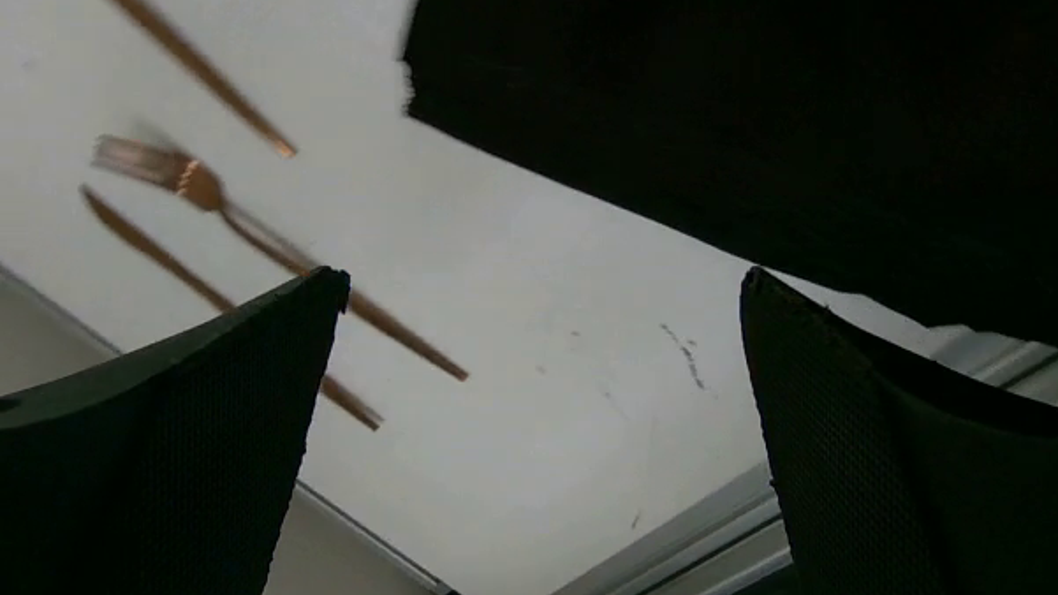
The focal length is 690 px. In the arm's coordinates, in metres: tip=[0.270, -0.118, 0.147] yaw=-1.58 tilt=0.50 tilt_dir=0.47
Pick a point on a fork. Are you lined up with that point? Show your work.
Fork: pixel (185, 185)
Where the gripper would land: (635, 100)
Gap right in the picture ≈ -0.229 m
Gap up in the picture ≈ -0.064 m
Picture right, in the arm's axes = (cos(yaw), sin(yaw)) = (cos(-1.58), sin(-1.58)) = (-0.009, -1.000)
Picture up, in the arm's axes = (-sin(yaw), cos(yaw)) = (1.000, -0.009)
Move = gap right × picture right + gap up × picture up = -0.229 × (-0.009, -1.000) + (-0.064) × (1.000, -0.009) = (-0.062, 0.230) m
Target = tip + move = (0.270, -0.118) + (-0.062, 0.230) = (0.208, 0.112) m
Distance to move = √((-0.062)² + 0.230²) = 0.238 m
Lined up (within 0.02 m)? 0.238 ≥ 0.02, so no
